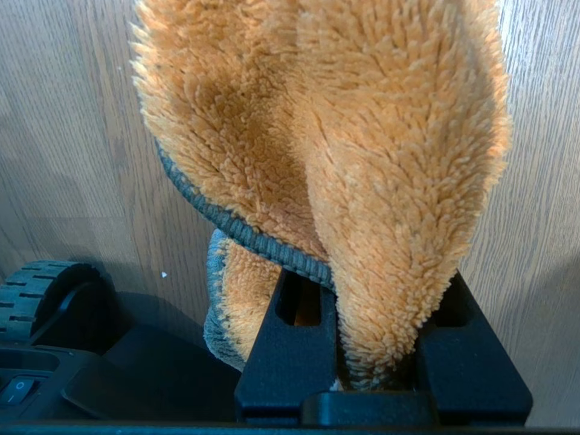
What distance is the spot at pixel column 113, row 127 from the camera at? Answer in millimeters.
440 mm
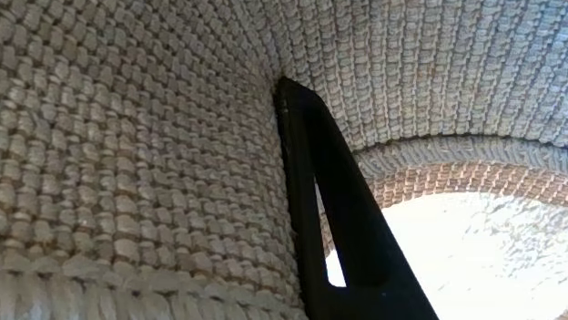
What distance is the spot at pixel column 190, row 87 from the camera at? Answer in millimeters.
110 mm
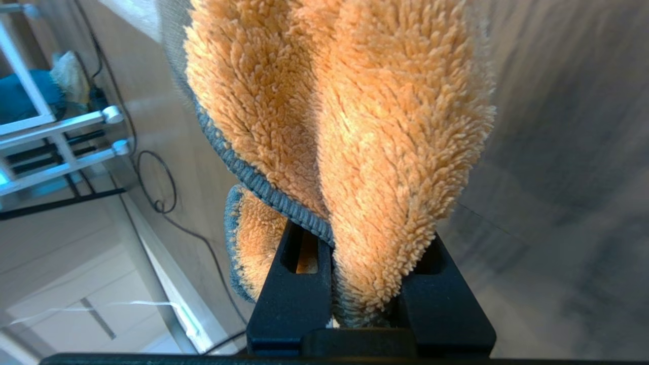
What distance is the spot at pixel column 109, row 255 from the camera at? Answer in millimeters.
1683 mm
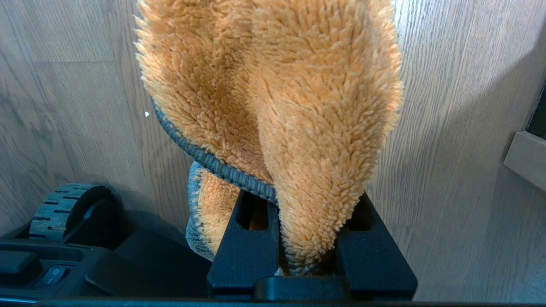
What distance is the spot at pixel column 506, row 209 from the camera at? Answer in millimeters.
497 mm
